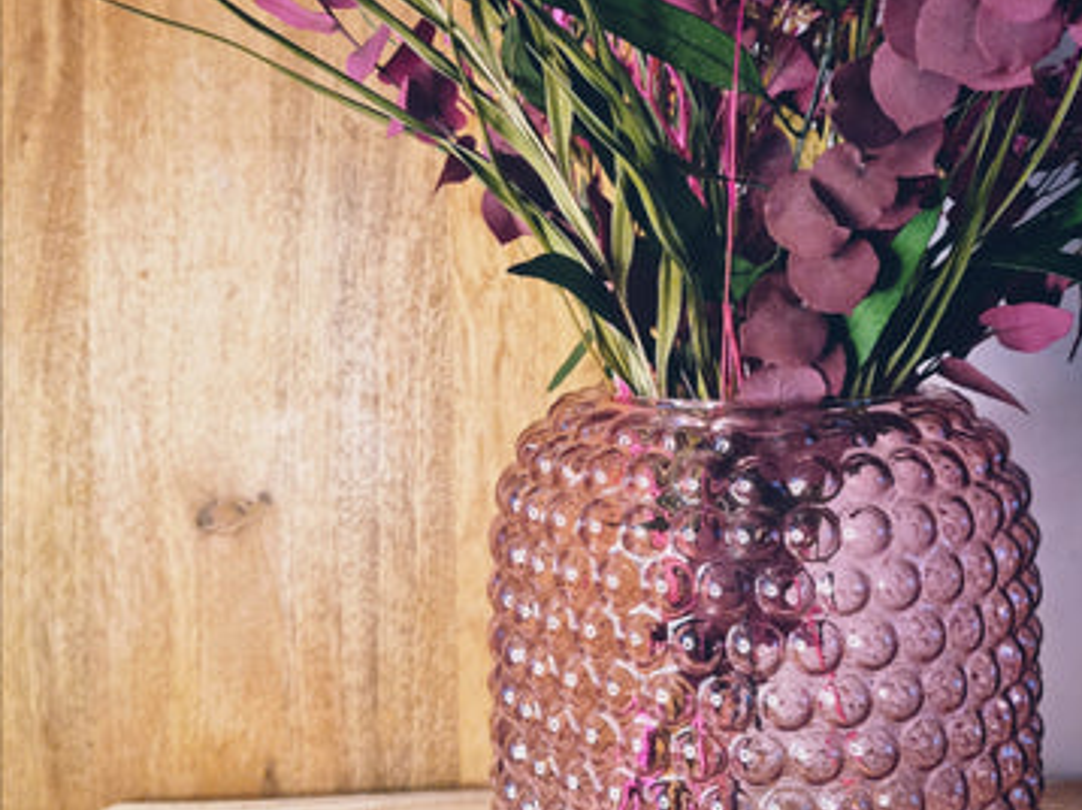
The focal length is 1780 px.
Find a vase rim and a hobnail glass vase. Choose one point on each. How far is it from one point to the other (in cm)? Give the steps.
Vase rim: at (772, 403), depth ≈ 56.2 cm
Hobnail glass vase: at (769, 729), depth ≈ 55.4 cm
Difference across the image ≈ 10.1 cm
Depth difference = 56.2 - 55.4 = 0.8 cm
Distance = √(difference across the image² + depth difference²) = √(10.1² + 0.8²) = 10.1 cm
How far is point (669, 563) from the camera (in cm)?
55.9
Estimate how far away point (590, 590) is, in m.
0.575
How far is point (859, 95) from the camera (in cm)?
52.8
